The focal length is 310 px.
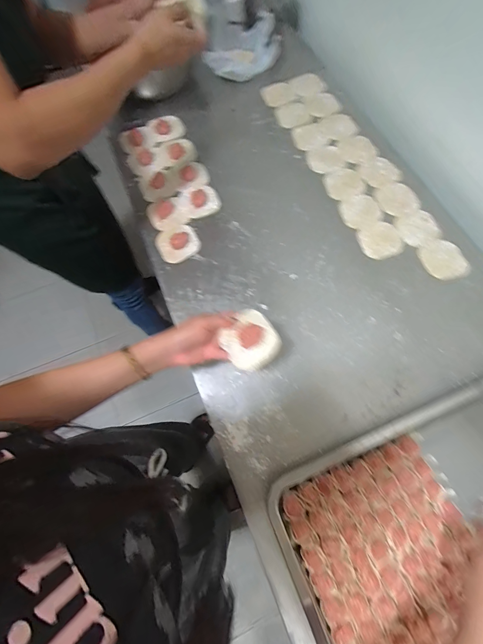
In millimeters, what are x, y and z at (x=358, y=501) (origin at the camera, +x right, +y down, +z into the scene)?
(165, 253, 432)

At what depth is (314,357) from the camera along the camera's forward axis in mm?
536

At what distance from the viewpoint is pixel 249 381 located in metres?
0.527

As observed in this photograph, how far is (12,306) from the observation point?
5.262 feet

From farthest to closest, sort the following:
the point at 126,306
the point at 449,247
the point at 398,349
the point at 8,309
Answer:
the point at 8,309, the point at 126,306, the point at 449,247, the point at 398,349

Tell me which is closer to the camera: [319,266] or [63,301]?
[319,266]

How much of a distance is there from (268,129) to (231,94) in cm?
17.4

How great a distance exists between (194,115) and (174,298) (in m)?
0.505

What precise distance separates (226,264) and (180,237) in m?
0.113

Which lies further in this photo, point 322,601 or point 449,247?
point 449,247

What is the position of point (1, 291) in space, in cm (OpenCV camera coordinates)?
(-121.0, -15.8, 158.0)

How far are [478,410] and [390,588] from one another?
0.291 m

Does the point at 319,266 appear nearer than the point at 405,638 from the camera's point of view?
No

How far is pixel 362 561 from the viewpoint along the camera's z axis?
1.336ft

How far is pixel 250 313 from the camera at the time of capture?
46.7 centimetres

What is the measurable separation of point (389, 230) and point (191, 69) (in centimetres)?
60.3

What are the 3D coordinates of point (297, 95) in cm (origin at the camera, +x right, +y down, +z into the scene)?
(13.7, -55.6, 73.6)

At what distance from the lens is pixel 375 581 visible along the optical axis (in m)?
0.399

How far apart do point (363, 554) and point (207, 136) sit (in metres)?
0.855

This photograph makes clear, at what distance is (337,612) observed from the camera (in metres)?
0.392

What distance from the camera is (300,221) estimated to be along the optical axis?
62.8 centimetres

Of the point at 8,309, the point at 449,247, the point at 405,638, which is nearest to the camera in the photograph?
the point at 405,638

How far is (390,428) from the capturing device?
447 millimetres
